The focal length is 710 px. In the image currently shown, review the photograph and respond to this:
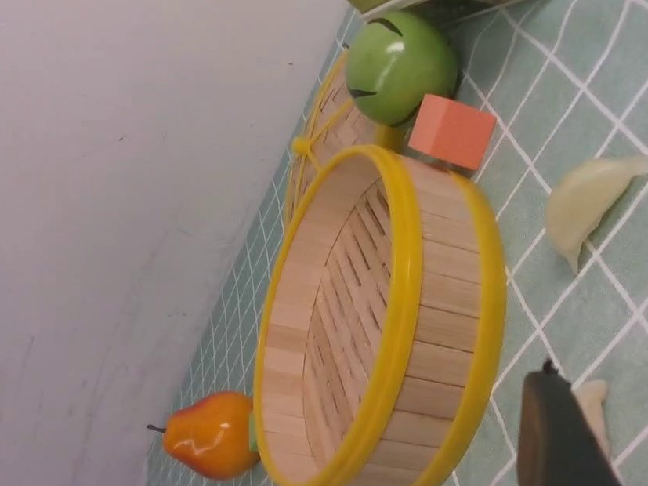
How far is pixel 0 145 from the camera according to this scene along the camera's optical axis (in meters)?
0.797

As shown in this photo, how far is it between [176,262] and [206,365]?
0.455 ft

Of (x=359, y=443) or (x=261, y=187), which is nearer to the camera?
(x=359, y=443)

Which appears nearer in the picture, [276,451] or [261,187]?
[276,451]

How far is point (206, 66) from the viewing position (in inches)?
31.11

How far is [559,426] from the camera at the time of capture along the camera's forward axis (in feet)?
0.303

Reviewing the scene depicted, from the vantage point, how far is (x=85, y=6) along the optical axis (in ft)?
2.412

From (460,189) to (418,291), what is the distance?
0.291ft

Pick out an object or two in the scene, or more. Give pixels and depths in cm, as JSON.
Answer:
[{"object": "steamer", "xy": [449, 310], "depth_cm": 36.5}]

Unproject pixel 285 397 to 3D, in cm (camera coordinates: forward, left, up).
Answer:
(52.9, 2.9, -11.5)

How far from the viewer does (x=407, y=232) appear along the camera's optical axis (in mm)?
370

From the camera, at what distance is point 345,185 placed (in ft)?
1.687

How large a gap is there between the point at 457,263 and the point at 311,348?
0.677 feet

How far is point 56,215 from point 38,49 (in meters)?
0.196

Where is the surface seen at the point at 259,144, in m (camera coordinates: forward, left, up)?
(0.856, 0.077, 0.118)

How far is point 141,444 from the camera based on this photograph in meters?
1.060

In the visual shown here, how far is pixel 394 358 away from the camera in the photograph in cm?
35.2

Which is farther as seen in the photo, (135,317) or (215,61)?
(135,317)
